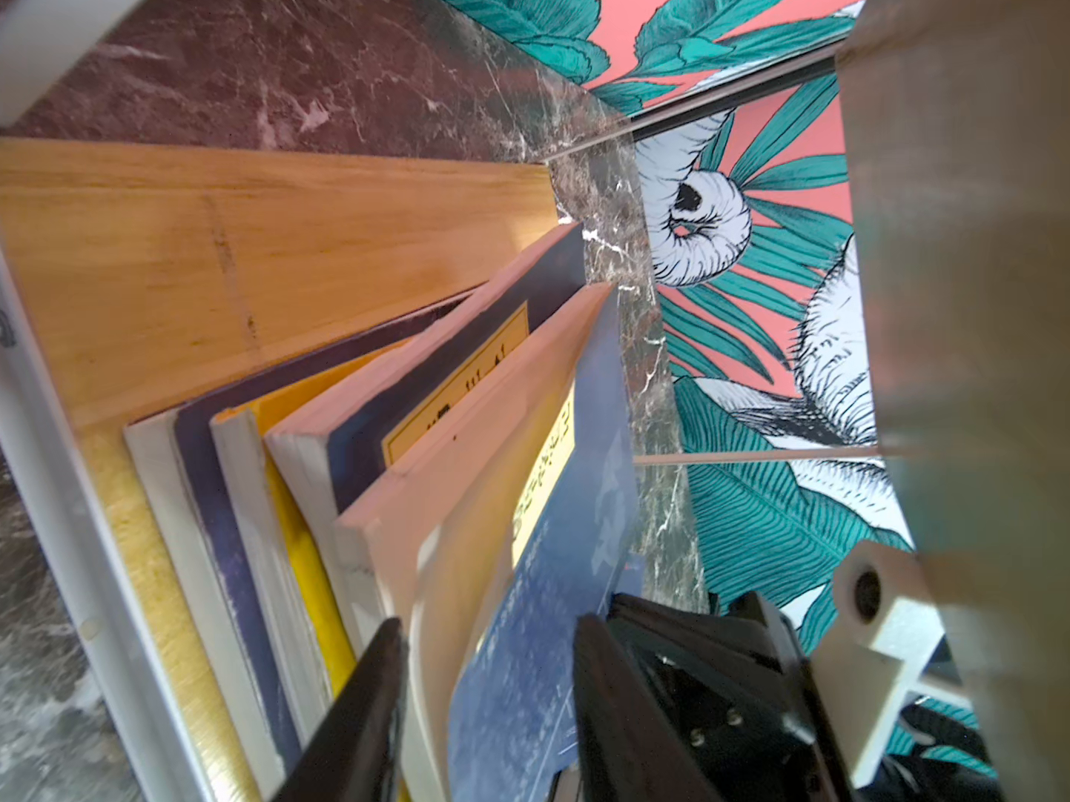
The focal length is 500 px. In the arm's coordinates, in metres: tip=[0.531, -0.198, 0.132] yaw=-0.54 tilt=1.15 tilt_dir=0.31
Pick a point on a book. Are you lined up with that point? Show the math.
Book: at (424, 539)
Where the gripper would land if it went straight down: (417, 635)
Error right in the picture ≈ -0.002 m
Error up in the picture ≈ 0.016 m
Picture right, in the arm's axes = (cos(yaw), sin(yaw)) = (cos(-0.54), sin(-0.54)) = (0.858, -0.514)
Picture up, in the arm's axes = (-sin(yaw), cos(yaw)) = (0.514, 0.858)
Move = error right × picture right + error up × picture up = -0.002 × (0.858, -0.514) + 0.016 × (0.514, 0.858) = (0.007, 0.015) m
New position = tip + move = (0.531, -0.198) + (0.007, 0.015) = (0.538, -0.183) m
Distance to move = √(0.007² + 0.015²) = 0.017 m
Lined up (within 0.02 m)? 0.017 < 0.02, so yes
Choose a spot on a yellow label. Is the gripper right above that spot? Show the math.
Yellow label: at (557, 447)
Where the gripper would land if it went straight down: (417, 635)
Error right in the picture ≈ 0.077 m
Error up in the picture ≈ 0.043 m
Picture right, in the arm's axes = (cos(yaw), sin(yaw)) = (cos(-0.54), sin(-0.54)) = (0.858, -0.514)
Picture up, in the arm's axes = (-sin(yaw), cos(yaw)) = (0.514, 0.858)
Move = error right × picture right + error up × picture up = 0.077 × (0.858, -0.514) + 0.043 × (0.514, 0.858) = (0.088, -0.003) m
New position = tip + move = (0.531, -0.198) + (0.088, -0.003) = (0.619, -0.201) m
Distance to move = √(0.088² + (-0.003)²) = 0.088 m
Lined up (within 0.02 m)? 0.088 ≥ 0.02, so no
